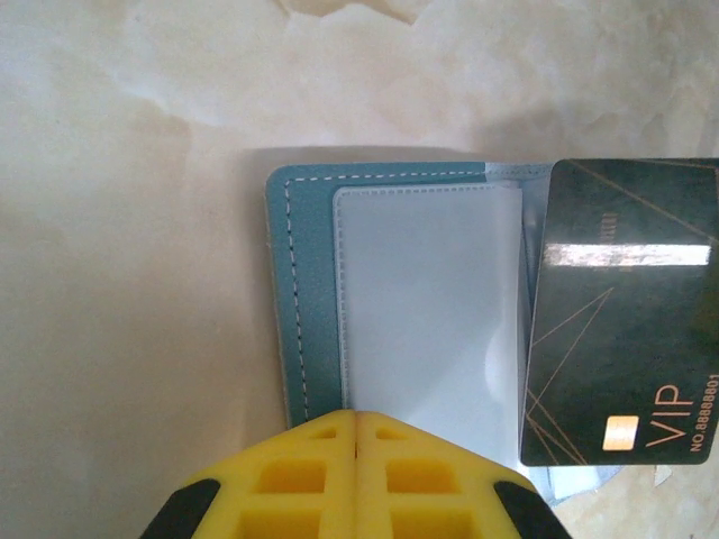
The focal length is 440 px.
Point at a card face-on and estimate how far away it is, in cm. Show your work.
Location: (622, 384)
Opposite edges: (620, 161), (620, 463)
Apparent size = 463 - 161 = 302 px
Real size ≈ 6.9 cm
Distance from the camera = focal length × real size / apparent size = 440 × 6.9 / 302 = 10.1 cm
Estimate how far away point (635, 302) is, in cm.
9.4
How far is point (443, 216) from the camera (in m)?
0.096
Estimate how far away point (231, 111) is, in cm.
8.5
